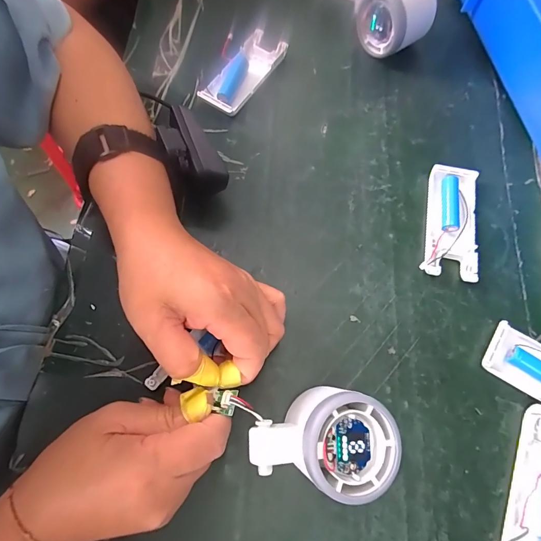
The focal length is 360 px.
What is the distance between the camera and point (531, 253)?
0.305 metres

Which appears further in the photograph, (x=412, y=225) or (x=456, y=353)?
(x=412, y=225)

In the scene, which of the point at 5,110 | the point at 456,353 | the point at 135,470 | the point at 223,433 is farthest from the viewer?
the point at 456,353

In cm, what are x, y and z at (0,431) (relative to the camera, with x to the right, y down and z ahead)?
(-19.2, 11.4, 24.9)

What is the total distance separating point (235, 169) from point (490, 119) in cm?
25.5

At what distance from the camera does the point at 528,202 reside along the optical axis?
32.2 centimetres

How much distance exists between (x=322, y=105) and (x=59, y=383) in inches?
13.09

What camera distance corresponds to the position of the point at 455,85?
363 mm

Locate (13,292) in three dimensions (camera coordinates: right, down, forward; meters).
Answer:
(-0.179, 0.015, 0.245)

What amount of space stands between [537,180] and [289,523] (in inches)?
13.84

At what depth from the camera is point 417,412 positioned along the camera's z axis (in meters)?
0.263

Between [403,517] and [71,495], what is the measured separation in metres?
0.208

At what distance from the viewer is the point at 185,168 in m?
0.266

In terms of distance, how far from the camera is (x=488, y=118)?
352 mm

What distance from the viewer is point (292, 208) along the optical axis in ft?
1.028

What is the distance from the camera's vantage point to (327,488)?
194 millimetres

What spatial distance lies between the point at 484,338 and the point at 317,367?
13.4cm

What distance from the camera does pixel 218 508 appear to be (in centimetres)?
23.7

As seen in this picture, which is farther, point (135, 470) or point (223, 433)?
point (223, 433)

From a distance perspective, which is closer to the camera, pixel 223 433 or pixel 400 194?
pixel 223 433

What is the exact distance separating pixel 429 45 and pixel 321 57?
12.1 centimetres

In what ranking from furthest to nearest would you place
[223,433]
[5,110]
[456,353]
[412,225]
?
[412,225] → [456,353] → [5,110] → [223,433]

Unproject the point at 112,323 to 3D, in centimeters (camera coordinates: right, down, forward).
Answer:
(-12.3, 4.1, 27.5)
